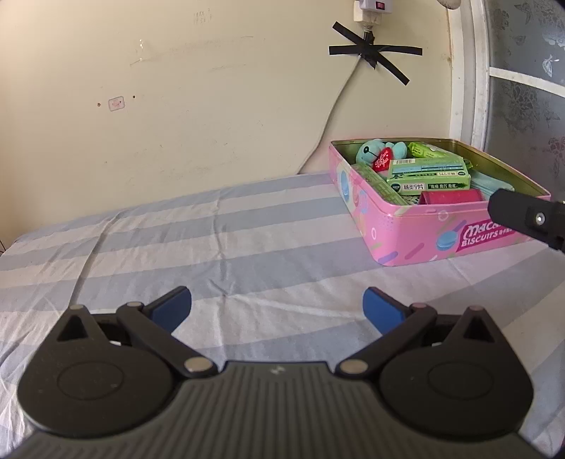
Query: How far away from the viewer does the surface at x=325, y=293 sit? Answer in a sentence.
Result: In camera coordinates, the surface at x=325, y=293 has a depth of 24.2 cm.
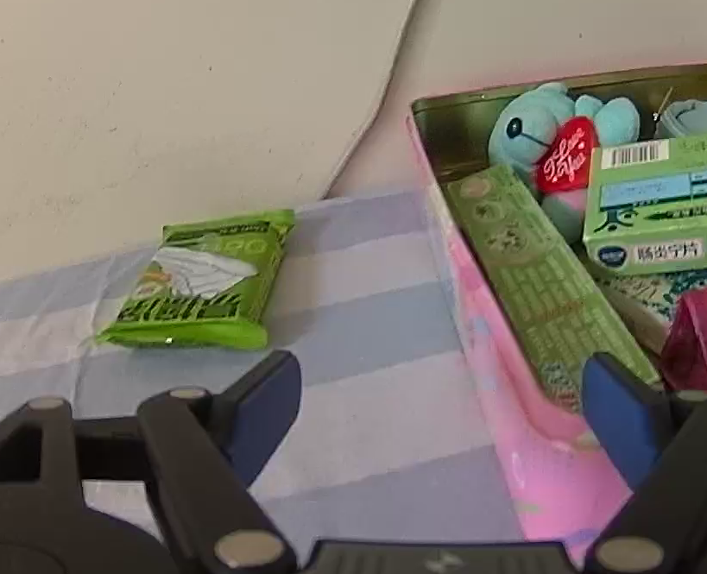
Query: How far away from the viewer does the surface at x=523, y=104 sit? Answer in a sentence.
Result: In camera coordinates, the surface at x=523, y=104 has a depth of 36.7 cm.
